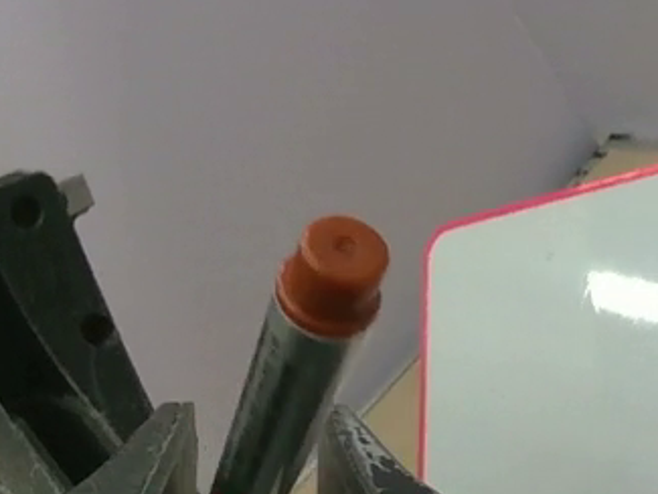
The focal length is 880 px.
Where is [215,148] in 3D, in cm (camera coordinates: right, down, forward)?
(-11.1, -9.5, 85.2)

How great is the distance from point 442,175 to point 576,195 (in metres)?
0.400

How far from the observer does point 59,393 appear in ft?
0.623

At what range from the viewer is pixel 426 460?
2.030ft

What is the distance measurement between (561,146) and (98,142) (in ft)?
1.733

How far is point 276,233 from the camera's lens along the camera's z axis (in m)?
0.890

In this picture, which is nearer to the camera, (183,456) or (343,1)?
(183,456)

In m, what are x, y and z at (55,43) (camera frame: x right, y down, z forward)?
(-0.246, -0.183, 0.778)

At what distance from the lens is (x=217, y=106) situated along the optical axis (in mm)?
849

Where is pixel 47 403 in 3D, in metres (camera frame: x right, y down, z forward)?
(-0.063, 0.035, 0.191)

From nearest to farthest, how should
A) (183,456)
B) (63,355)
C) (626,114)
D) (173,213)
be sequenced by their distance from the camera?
(183,456)
(63,355)
(173,213)
(626,114)

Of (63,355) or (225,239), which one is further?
(225,239)

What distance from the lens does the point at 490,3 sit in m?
0.965

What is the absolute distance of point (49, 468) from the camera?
175 mm

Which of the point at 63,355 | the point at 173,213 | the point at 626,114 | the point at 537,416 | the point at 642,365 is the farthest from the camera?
the point at 626,114

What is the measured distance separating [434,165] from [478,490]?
1.493 ft

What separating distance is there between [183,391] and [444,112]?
0.404 metres

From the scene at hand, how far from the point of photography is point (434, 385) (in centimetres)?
62.6

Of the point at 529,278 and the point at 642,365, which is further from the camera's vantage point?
the point at 529,278

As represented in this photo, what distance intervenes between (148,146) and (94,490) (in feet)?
2.476

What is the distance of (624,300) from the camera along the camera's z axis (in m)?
0.526

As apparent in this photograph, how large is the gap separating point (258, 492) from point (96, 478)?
0.025m

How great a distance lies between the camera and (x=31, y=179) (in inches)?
7.90
